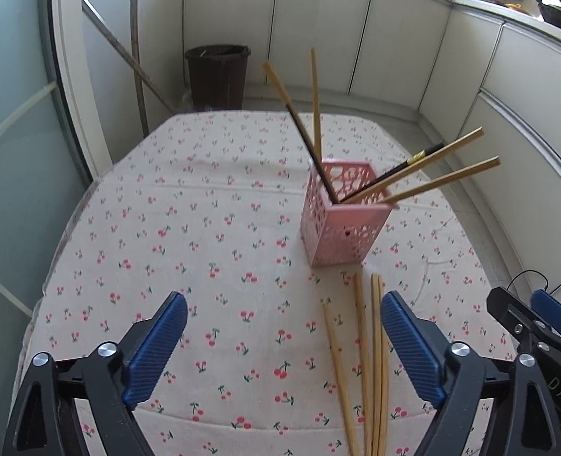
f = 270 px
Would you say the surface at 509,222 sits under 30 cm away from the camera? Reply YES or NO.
NO

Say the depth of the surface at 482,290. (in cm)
approximately 29.9 cm

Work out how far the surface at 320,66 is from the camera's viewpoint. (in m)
approximately 1.053 m

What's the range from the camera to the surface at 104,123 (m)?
approximately 0.539 m

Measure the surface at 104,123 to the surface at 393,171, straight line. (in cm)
approximately 67.3 cm

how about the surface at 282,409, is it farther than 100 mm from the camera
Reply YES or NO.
YES

